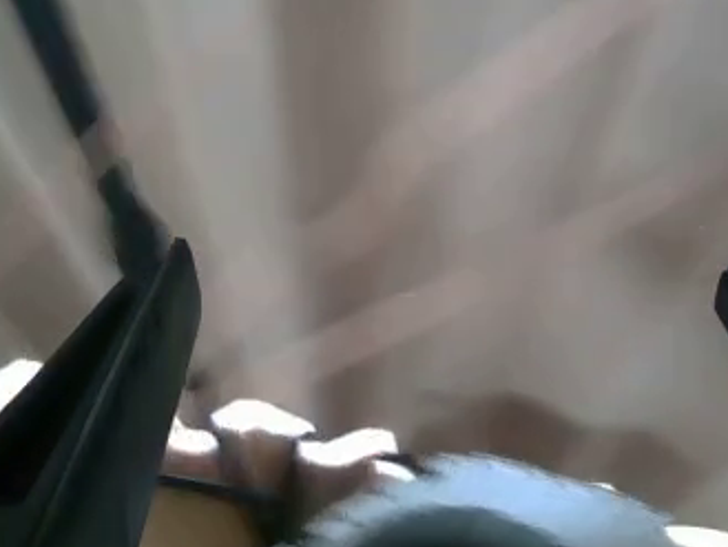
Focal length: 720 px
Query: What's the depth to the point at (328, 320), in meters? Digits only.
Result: 0.900
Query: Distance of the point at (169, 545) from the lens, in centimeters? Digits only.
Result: 106.0
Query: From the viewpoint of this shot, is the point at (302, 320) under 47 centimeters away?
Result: No
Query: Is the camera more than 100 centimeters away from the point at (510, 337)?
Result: No
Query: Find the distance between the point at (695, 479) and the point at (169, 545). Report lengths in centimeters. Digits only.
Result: 82.7
